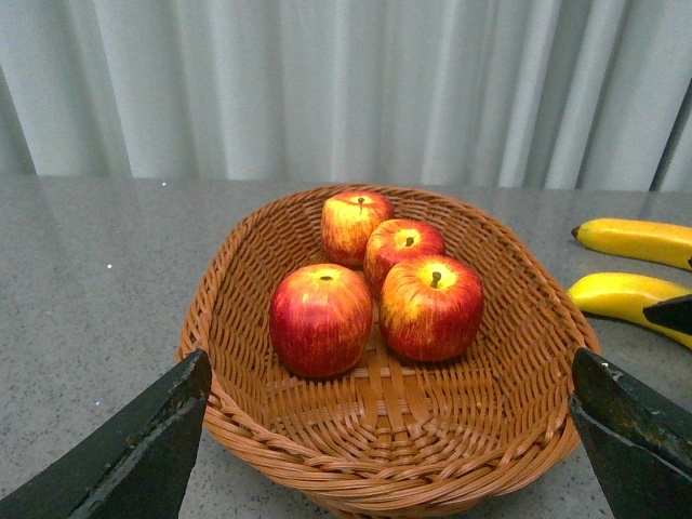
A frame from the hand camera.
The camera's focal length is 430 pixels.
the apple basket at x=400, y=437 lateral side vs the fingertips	right
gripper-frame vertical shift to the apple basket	down 139 mm
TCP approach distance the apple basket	87 mm
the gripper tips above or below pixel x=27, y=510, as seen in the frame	above
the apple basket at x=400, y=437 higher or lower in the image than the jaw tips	lower
